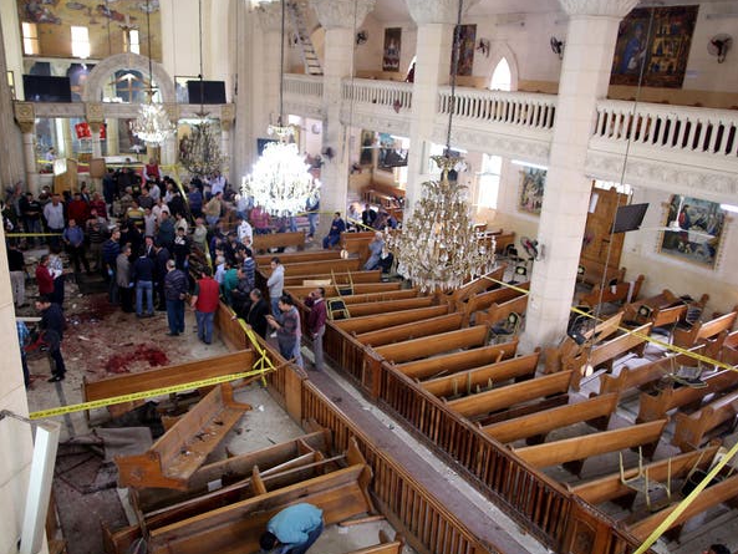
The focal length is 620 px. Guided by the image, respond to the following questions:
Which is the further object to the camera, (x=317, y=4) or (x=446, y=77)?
(x=317, y=4)

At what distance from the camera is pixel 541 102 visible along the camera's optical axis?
1099 centimetres

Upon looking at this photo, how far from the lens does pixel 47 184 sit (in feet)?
61.4

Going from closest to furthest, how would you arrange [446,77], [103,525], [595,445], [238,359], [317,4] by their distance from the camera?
1. [103,525]
2. [595,445]
3. [238,359]
4. [446,77]
5. [317,4]

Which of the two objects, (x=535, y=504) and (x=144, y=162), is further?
(x=144, y=162)

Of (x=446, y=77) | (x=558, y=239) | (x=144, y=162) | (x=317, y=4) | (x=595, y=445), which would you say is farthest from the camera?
(x=144, y=162)

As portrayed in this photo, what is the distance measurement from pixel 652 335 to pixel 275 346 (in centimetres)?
785

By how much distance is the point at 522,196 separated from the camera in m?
18.1

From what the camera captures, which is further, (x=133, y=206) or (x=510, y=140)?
(x=133, y=206)

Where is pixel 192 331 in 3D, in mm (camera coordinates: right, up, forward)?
(-3167, -981, 11160)

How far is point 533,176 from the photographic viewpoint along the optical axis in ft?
57.8

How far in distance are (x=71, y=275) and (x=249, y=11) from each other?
10.4m

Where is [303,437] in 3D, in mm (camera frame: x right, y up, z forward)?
(-791, -1925, 7478)

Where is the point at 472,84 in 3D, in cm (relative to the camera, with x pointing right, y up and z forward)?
(312, 582, 1874)

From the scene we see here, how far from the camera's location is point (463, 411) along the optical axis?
8311 mm

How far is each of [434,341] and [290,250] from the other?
24.5 ft

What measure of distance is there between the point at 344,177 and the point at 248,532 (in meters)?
12.7

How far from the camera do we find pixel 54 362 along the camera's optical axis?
938cm

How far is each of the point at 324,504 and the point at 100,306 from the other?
740 centimetres

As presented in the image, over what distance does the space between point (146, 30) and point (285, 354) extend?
63.0ft

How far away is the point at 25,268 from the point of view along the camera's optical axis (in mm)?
13843

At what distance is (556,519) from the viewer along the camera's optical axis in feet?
21.3

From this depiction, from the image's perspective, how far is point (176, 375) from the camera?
28.2 ft
